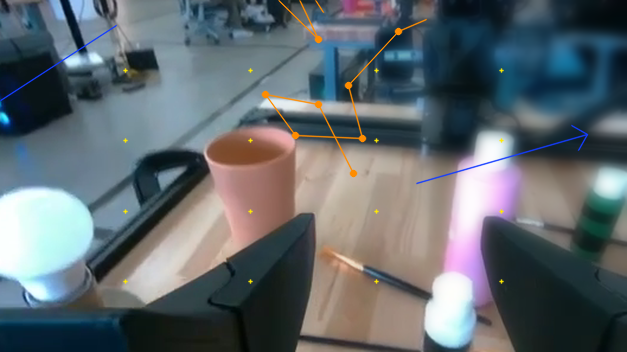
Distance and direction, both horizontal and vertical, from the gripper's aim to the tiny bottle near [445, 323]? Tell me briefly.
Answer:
Correction is 0.041 m right and 0.120 m down.
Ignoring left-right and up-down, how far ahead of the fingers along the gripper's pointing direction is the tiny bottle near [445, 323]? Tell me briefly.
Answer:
Looks like 0.101 m.
